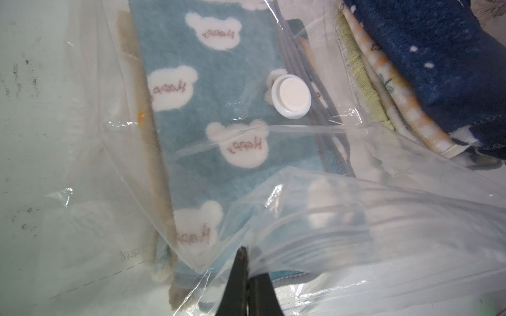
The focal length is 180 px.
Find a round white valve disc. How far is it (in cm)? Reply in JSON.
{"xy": [292, 97], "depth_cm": 17.9}
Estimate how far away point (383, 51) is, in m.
0.295
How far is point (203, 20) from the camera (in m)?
0.182
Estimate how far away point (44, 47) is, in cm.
21.8
